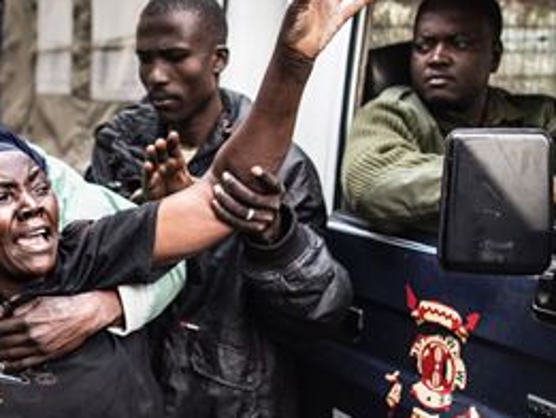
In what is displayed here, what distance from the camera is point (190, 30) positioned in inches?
100

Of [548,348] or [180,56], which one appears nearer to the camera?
[548,348]

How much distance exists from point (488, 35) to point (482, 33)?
28mm

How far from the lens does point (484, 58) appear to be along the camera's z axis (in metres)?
2.70

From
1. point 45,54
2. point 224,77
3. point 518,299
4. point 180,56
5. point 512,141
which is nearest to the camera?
point 512,141

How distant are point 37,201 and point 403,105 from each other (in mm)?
1148

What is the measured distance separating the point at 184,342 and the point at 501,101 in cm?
126

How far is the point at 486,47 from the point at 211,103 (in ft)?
2.46

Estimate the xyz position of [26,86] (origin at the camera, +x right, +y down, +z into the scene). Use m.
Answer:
(-1.95, -0.96, 7.32)

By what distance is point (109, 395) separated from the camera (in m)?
1.82

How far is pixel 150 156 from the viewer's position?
1.99 m

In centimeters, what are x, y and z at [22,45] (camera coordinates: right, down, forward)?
(-200, -128, 738)

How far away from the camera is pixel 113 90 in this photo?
534 cm

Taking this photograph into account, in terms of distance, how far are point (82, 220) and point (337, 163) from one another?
104 cm

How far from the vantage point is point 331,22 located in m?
1.70

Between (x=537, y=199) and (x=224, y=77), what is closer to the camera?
(x=537, y=199)

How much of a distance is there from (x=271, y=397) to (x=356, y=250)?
21.1 inches

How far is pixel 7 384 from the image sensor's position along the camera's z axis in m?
1.75

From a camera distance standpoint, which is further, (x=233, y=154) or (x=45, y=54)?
(x=45, y=54)

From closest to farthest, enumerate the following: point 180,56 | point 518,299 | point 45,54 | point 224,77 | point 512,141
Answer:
point 512,141 → point 518,299 → point 180,56 → point 224,77 → point 45,54

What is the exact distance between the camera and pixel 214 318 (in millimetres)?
2276

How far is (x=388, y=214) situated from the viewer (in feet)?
8.09

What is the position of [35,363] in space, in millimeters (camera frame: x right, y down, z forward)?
(-456, 291, 1759)
